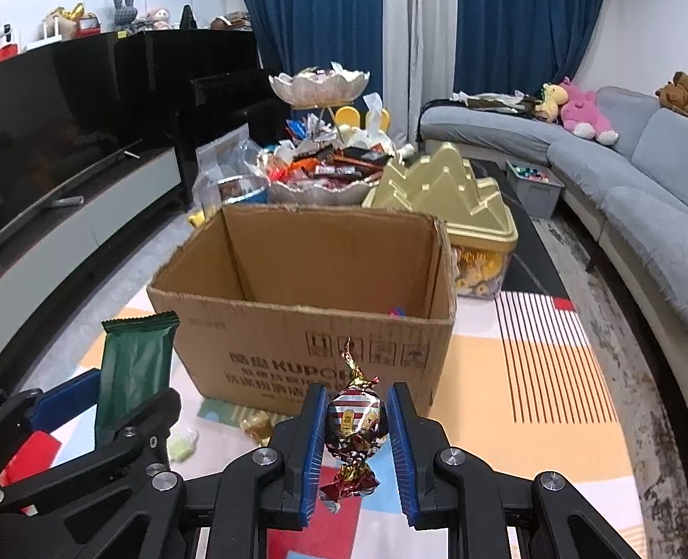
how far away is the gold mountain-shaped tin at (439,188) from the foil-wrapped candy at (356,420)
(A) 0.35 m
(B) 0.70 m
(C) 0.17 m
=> (A)
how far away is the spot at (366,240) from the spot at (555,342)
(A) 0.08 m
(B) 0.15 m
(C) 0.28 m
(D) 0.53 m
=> (C)
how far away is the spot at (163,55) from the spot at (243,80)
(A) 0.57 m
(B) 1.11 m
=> (A)
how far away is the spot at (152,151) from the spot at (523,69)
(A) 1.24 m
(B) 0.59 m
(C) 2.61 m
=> (C)
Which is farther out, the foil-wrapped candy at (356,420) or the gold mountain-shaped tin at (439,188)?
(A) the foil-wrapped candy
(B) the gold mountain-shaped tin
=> (B)
